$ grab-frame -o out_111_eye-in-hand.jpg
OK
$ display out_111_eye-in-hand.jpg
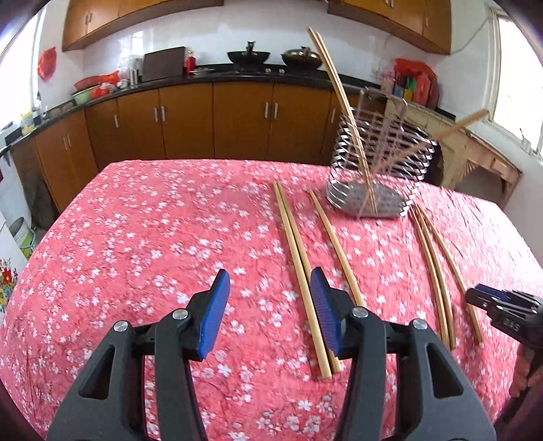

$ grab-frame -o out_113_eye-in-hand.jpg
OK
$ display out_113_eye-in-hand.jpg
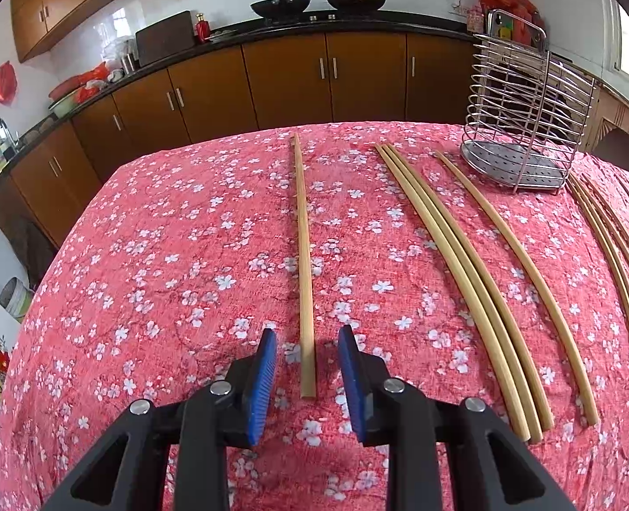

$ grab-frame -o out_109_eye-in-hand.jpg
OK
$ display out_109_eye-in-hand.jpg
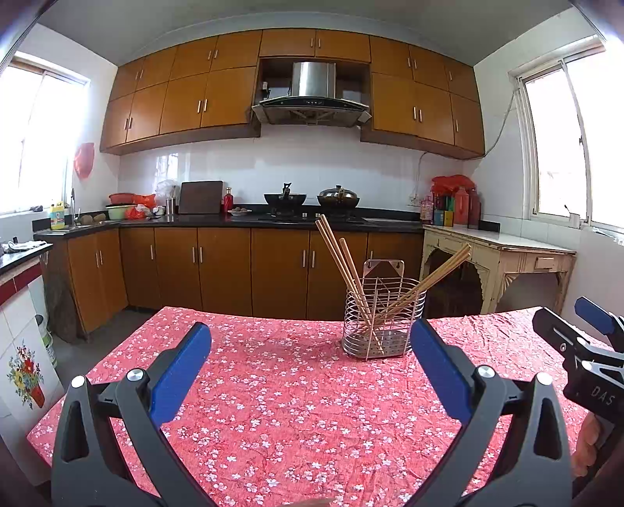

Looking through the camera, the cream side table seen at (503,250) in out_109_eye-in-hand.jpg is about 71.5 centimeters away.
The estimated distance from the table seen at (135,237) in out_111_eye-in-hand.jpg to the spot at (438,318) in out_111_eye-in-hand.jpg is 34.3 centimeters.
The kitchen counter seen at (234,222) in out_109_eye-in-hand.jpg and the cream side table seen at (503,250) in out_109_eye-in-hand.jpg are 143.4 centimeters apart.
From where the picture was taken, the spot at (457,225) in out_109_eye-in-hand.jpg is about 170.8 centimeters away.
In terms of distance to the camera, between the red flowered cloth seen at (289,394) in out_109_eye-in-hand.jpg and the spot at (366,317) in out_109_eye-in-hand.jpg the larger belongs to the spot at (366,317) in out_109_eye-in-hand.jpg.
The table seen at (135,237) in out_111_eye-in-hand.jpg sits 20.2 centimeters from the camera.
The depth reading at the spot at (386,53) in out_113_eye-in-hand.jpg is 94.1 centimeters.
